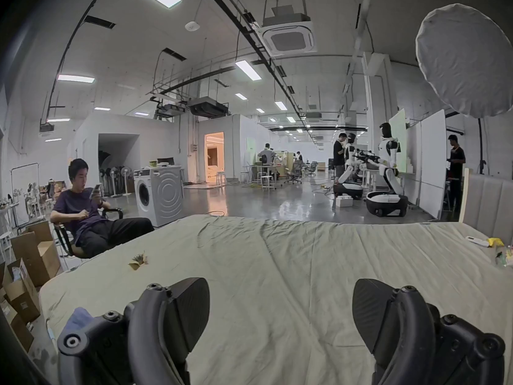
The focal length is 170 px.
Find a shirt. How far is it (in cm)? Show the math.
Location: (337, 157)
Edge pixels: (339, 141), (339, 165)
Size in pixels = 165 - 141 = 24 px
Real size ≈ 61.2 cm
Distance = focal length * real size / size in pixels = 170 * 61.2 / 24 = 433.5 cm
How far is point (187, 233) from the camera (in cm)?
81.5
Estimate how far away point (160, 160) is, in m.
5.883
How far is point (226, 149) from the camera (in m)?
6.918
